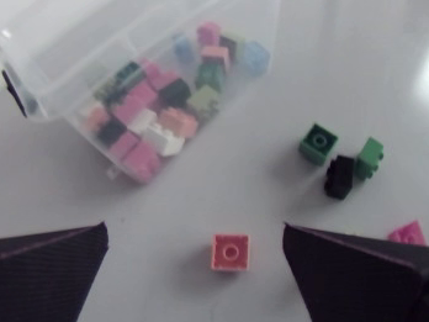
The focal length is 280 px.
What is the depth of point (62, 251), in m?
0.07
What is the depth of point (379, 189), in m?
0.25
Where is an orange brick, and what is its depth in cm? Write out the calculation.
Location: (231, 252)
Endpoints: (211, 252), (248, 252)
Size in the image = 248 - 211 = 37 px
Actual size: about 3.2 cm
Depth = focal length * actual size / size in the image = 280 * 3.2 / 37 = 24.2 cm
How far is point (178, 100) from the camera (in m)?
0.25
